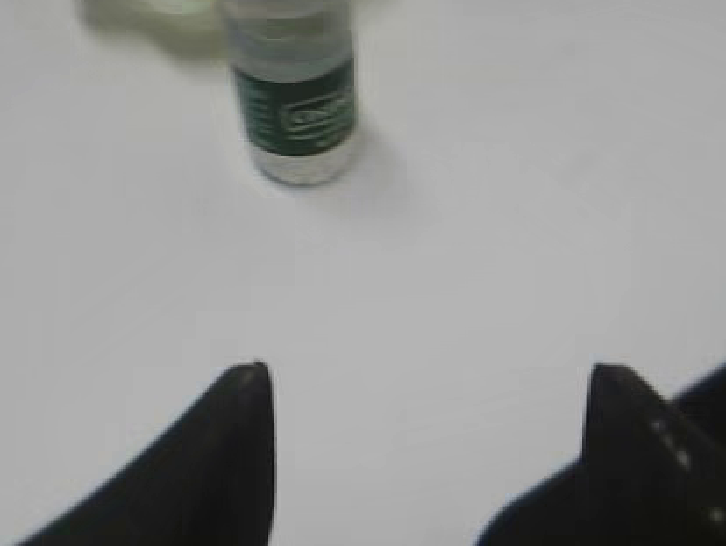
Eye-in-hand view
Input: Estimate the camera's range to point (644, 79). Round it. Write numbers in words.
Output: forty-nine centimetres
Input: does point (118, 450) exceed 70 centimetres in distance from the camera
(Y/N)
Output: N
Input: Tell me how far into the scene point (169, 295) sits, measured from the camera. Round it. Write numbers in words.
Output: forty-one centimetres
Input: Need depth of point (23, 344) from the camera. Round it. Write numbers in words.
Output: thirty-nine centimetres
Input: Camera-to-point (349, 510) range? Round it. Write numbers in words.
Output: thirty-five centimetres
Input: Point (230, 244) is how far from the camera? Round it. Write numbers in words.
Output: forty-two centimetres
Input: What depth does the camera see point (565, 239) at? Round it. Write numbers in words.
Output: forty-three centimetres
